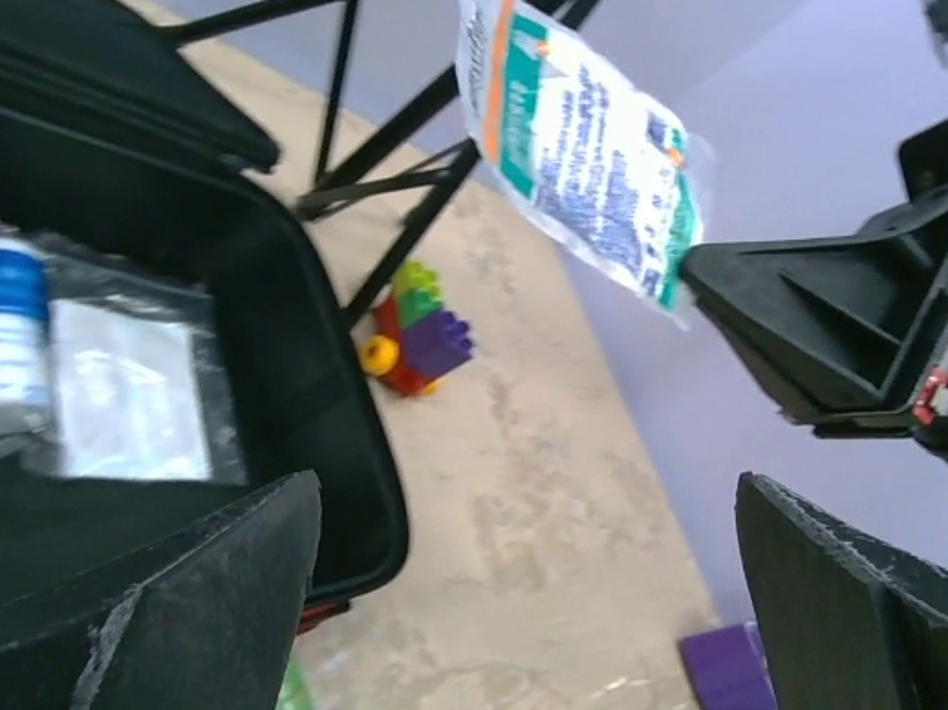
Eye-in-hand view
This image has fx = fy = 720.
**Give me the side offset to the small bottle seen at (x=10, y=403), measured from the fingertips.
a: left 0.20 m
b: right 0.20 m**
a

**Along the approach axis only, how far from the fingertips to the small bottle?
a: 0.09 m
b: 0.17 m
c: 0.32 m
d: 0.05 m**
a

